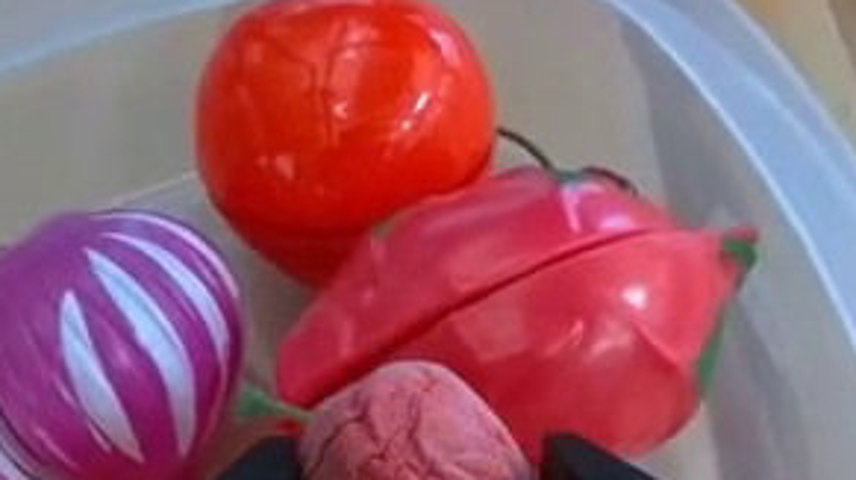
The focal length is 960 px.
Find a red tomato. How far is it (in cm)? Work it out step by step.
Position in the image: (345, 98)
Edge pixels: (209, 196), (460, 31)
Apparent size = sqrt((460 - 209)^2 + (196 - 31)^2) = 300 px
Physical size ≈ 5.0 cm
Depth = focal length * physical size / apparent size = 960 * 5.0 / 300 = 16.0 cm
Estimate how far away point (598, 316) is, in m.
0.12
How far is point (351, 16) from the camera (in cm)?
15.6
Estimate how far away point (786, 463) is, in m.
0.16
